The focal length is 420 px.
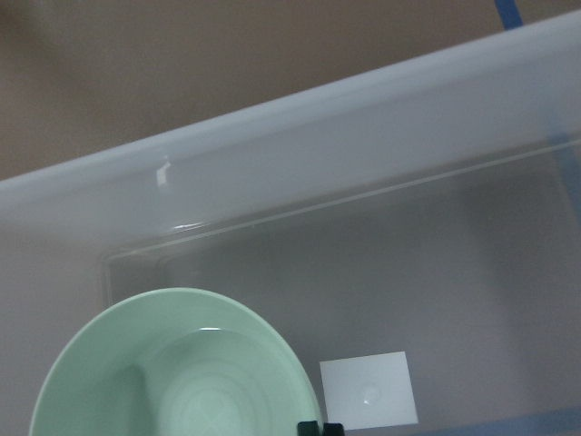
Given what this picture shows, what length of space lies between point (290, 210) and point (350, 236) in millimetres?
38

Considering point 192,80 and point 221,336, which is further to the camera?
point 192,80

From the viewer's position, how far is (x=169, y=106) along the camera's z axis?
27.2 centimetres

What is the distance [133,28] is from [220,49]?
6.8 centimetres

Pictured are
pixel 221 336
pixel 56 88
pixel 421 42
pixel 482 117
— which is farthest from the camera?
pixel 56 88

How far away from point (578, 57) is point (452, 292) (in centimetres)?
11.7

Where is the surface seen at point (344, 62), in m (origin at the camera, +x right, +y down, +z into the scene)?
(0.032, -0.094, 0.250)

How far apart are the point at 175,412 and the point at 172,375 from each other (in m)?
0.019

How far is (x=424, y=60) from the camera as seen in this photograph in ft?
0.511

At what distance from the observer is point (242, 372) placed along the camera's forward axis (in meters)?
0.213

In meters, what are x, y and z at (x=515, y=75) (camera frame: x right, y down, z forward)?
(0.090, -0.058, 0.169)

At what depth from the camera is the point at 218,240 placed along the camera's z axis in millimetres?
249

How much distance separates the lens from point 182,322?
0.210 metres

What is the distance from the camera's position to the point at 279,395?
0.206 metres

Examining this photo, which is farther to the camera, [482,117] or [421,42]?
[421,42]

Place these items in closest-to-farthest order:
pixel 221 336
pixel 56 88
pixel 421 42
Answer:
pixel 221 336, pixel 421 42, pixel 56 88

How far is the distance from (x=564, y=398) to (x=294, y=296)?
5.44 inches

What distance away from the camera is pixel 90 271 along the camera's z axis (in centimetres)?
26.3

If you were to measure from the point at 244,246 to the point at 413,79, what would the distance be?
131 millimetres

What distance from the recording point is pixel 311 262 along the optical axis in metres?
0.235

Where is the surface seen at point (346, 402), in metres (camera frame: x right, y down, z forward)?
(0.029, 0.094, 0.219)

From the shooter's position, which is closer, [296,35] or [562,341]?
[562,341]

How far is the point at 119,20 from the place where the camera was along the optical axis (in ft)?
0.958
